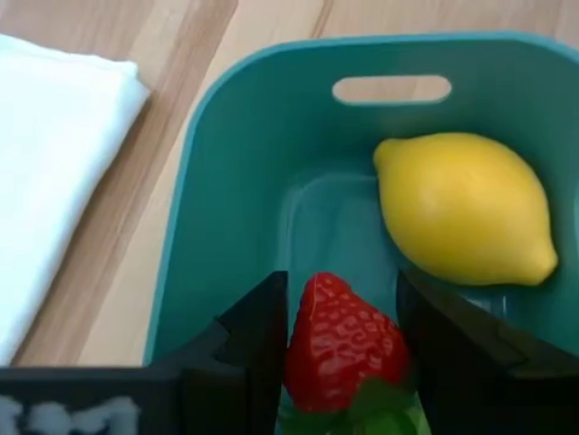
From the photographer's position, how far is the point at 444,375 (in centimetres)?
7.5

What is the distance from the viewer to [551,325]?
10.3cm

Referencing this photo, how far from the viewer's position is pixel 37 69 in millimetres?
190

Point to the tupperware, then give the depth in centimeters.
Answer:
(220, 158), 11.6 centimeters

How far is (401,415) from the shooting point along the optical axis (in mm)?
87

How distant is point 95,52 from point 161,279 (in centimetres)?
16.1

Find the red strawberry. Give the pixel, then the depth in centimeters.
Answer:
(345, 344), 8.6 centimeters

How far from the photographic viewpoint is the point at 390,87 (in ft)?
0.52

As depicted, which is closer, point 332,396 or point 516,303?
point 332,396

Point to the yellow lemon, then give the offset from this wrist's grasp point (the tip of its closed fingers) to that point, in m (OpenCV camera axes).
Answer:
(466,209), offset (0.032, -0.021, -0.007)

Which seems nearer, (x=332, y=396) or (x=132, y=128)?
(x=332, y=396)

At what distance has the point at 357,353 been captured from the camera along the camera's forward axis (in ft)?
0.28

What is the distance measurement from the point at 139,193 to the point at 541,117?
0.15 m

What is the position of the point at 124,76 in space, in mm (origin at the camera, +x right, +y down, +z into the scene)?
(-73, -62, 176)

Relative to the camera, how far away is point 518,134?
10.8 centimetres

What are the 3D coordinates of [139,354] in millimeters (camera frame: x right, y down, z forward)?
(-58, 53, 153)

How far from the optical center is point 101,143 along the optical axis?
0.17 meters

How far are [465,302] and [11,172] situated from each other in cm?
19.7

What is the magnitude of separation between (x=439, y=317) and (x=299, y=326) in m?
0.03

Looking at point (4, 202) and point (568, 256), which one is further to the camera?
point (4, 202)
